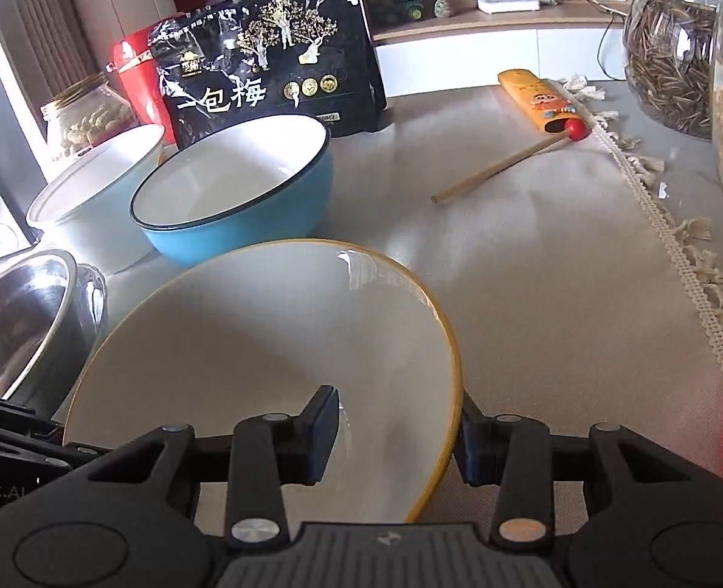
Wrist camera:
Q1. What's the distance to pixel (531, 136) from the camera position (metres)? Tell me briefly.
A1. Pixel (531, 136) appears at a camera distance of 0.364 metres.

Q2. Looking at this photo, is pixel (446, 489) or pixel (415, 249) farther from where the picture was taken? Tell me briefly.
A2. As for pixel (446, 489) and pixel (415, 249), the farther away is pixel (415, 249).

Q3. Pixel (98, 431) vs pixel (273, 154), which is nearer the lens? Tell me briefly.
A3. Of pixel (98, 431) and pixel (273, 154), the one in front from the camera's view is pixel (98, 431).

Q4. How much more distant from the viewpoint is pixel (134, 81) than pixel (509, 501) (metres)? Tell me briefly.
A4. The camera's distance to pixel (134, 81) is greater than its distance to pixel (509, 501) by 1.003 metres.

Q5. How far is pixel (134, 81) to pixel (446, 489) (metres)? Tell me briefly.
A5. The Euclidean distance from pixel (134, 81) to pixel (446, 489) measures 1.314 metres.

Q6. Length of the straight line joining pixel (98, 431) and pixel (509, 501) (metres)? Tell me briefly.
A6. The straight-line distance between pixel (98, 431) and pixel (509, 501) is 0.150 metres.

